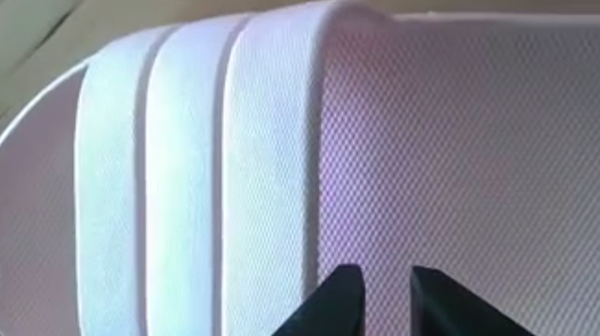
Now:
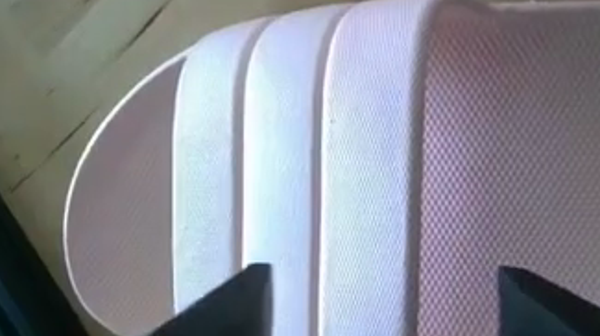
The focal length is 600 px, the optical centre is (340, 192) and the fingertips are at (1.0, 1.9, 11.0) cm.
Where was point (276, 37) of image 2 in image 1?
[177, 48]
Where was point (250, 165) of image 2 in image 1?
[152, 176]
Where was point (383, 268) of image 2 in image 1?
[283, 277]
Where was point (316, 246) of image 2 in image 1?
[218, 255]
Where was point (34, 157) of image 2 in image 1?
out of view
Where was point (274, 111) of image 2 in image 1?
[175, 122]
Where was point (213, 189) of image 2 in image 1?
[115, 199]
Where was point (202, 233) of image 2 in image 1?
[106, 244]
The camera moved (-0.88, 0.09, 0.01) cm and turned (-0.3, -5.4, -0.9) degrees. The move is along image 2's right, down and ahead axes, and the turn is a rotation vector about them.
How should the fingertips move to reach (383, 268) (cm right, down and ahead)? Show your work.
Match in image 1: (283, 277)
Lens distortion: small
Without the rotation = (283, 277) rotated by (0.3, 5.4, 0.9) degrees = (338, 273)
Parallax in x = 338 - 383 = -45 px
Pixels from centre = 338 - 340 = -2 px
Depth = (focal length * move right - pixels from centre * move ahead) / parallax = (600 * (-0.88) - (-2) * 0.01) / (-45) = (-528 - (-0.02)) / (-45) = -527.98 / (-45) = 11.7 cm
Right of the camera = (x - centre x) * depth / focal length = (383 - 340) * 11.7 / 600 = 0.8 cm
Down from the camera = (y - centre y) * depth / focal length = (268 - 192) * 11.7 / 600 = 1.5 cm
From the fingertips = (right, down, depth) - fingertips = (0.8, 1.5, 11.7) - (1.0, 1.9, 11.0) = (-0.2, -0.4, 0.7) cm
If I closed now, would that point be between the fingertips? maybe
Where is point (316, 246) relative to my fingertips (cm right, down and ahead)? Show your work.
Match in image 1: (218, 255)
Lens distortion: small
Without the rotation = (218, 255) rotated by (0.3, 5.4, 0.9) degrees = (275, 249)
Parallax in x = 275 - 316 = -41 px
Pixels from centre = 275 - 340 = -65 px
Depth = (focal length * move right - pixels from centre * move ahead) / parallax = (600 * (-0.88) - (-65) * 0.01) / (-41) = (-528 - (-0.65)) / (-41) = -527.35 / (-41) = 12.9 cm
Right of the camera = (x - centre x) * depth / focal length = (316 - 340) * 12.9 / 600 = -0.5 cm
Down from the camera = (y - centre y) * depth / focal length = (246 - 192) * 12.9 / 600 = 1.2 cm
From the fingertips = (right, down, depth) - fingertips = (-0.5, 1.2, 12.9) - (1.0, 1.9, 11.0) = (-1.5, -0.7, 1.9) cm
If I closed now, would that point be between the fingertips? no
